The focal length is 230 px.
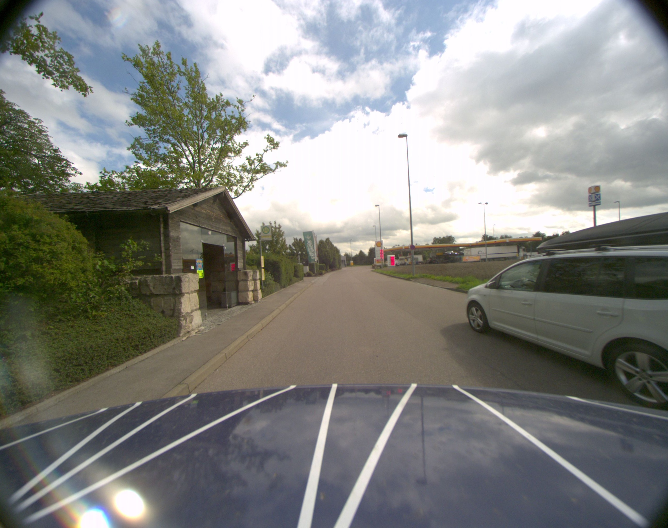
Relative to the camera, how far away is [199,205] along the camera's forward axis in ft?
19.1

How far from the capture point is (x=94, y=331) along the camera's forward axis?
3.50 meters

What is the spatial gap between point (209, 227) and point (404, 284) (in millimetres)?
13871

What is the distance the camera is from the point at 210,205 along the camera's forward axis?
6.96m

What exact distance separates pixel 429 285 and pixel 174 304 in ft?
48.2

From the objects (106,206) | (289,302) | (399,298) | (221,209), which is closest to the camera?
(106,206)

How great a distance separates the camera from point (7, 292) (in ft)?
7.75

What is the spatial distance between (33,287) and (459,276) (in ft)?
55.0

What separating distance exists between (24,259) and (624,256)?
693 cm

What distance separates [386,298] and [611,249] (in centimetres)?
819

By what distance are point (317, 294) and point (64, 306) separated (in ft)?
34.3

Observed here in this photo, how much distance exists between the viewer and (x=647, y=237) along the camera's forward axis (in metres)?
2.82

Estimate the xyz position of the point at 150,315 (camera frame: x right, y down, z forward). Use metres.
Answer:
(-3.53, 0.93, 4.49)

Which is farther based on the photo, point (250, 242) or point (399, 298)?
point (399, 298)

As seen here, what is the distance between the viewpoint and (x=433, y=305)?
9039 mm

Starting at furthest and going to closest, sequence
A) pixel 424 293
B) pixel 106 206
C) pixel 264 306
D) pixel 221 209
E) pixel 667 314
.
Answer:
1. pixel 424 293
2. pixel 264 306
3. pixel 221 209
4. pixel 106 206
5. pixel 667 314

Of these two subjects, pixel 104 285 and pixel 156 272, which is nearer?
pixel 104 285

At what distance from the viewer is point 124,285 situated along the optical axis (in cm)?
415

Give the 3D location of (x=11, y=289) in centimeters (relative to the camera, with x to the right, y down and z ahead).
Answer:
(-336, 24, 243)

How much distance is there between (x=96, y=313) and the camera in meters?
3.76

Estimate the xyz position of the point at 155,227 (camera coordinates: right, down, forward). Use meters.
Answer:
(-3.63, -0.79, 4.73)

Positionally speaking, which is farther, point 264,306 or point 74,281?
point 264,306

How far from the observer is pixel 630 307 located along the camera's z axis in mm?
2692
